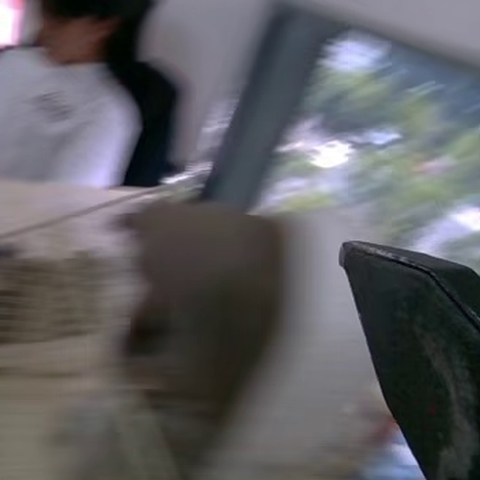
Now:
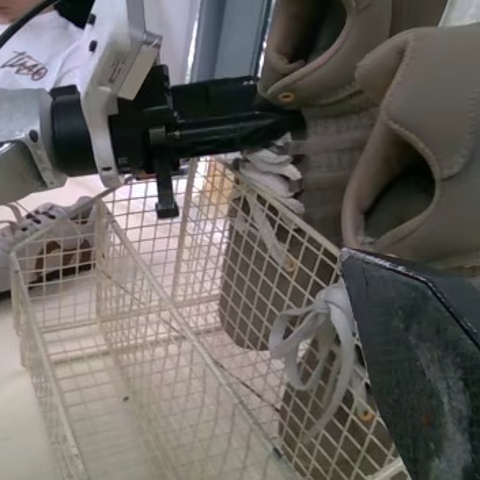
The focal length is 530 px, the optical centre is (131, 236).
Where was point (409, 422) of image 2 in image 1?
on the gripper
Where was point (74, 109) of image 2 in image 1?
moved
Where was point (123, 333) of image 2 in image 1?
out of view
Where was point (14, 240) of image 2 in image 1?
out of view
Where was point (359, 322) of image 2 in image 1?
on the gripper
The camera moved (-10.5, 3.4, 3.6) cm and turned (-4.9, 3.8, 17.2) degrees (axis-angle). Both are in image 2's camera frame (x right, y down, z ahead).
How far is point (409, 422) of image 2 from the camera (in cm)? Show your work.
Match in image 1: it moves with the camera, so can't triangulate
Estimated depth ~ 7.8 cm
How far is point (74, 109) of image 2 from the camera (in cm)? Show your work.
Match in image 1: it moved, so can't triangulate
Estimated depth ~ 28.0 cm
